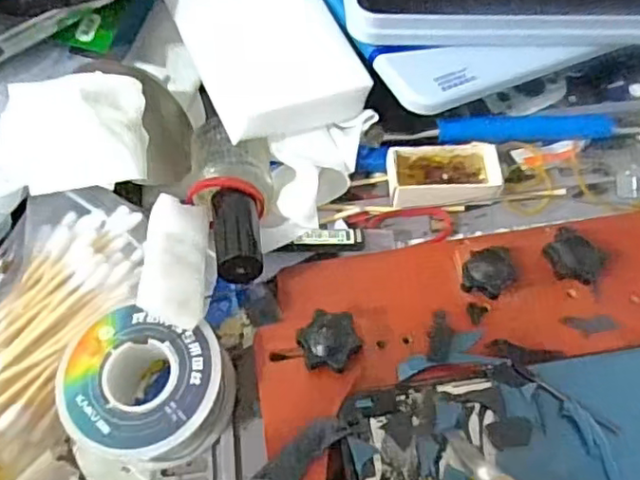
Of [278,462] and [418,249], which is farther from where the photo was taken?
[418,249]

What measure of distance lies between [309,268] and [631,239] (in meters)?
0.14

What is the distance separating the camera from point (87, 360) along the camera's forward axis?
216 mm

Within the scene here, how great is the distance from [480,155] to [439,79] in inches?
1.57

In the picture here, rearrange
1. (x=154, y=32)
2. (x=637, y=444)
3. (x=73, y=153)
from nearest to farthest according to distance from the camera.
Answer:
(x=637, y=444), (x=73, y=153), (x=154, y=32)

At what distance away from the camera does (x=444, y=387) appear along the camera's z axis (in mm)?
224

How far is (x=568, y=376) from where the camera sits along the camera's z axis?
8.77 inches

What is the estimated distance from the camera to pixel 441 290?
24.9cm

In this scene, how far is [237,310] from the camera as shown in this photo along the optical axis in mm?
255

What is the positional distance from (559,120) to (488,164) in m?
0.06

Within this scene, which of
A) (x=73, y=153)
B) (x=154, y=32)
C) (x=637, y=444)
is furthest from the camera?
(x=154, y=32)

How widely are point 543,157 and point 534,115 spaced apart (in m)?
0.03

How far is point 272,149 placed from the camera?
10.52 inches

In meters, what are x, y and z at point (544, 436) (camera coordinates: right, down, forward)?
(0.078, 0.069, 0.214)

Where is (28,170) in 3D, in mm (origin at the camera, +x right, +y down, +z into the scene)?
(-106, -26, 232)

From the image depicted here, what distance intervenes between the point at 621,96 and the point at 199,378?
0.24 meters

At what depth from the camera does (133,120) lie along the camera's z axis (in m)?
0.25

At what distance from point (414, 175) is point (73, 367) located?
156mm

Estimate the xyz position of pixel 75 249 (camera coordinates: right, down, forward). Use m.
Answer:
(-0.087, 0.003, 0.228)

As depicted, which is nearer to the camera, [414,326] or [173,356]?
[173,356]

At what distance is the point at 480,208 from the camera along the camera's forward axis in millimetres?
280

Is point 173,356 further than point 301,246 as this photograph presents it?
No

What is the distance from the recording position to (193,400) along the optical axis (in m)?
0.21
